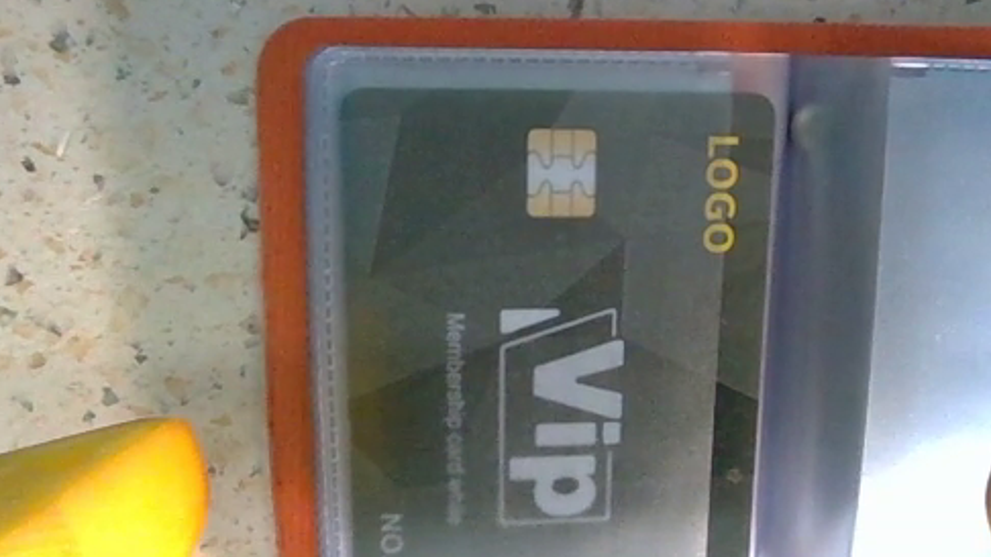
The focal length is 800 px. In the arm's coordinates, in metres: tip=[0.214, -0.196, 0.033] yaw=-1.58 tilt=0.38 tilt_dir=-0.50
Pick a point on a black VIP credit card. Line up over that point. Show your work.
Black VIP credit card: at (557, 249)
Spot straight below the gripper: (574, 416)
Gap right in the image ≈ -0.002 m
Gap up in the image ≈ 0.023 m
Image right, in the arm's axes = (cos(yaw), sin(yaw)) = (cos(-1.58), sin(-1.58)) = (-0.009, -1.000)
Image up, in the arm's axes = (-sin(yaw), cos(yaw)) = (1.000, -0.009)
Move = gap right × image right + gap up × image up = -0.002 × (-0.009, -1.000) + 0.023 × (1.000, -0.009) = (0.023, 0.002) m
New position = tip + move = (0.214, -0.196) + (0.023, 0.002) = (0.237, -0.194) m
Distance to move = √(0.023² + 0.002²) = 0.023 m
Lined up before moving (within 0.02 m)? 0.023 ≥ 0.02, so no
